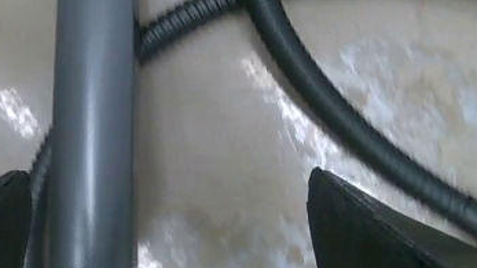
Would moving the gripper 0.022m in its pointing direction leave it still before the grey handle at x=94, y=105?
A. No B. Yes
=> B
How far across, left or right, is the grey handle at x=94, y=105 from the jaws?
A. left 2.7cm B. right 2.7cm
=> A
